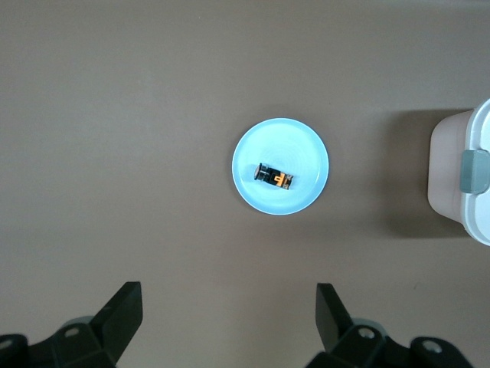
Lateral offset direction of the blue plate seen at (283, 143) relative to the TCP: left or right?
I'm going with right.

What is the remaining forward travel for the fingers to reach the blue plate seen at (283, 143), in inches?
About 16.8 in, forward only.

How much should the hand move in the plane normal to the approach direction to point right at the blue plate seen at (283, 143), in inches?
Go 3.2 in right and 4.3 in up.

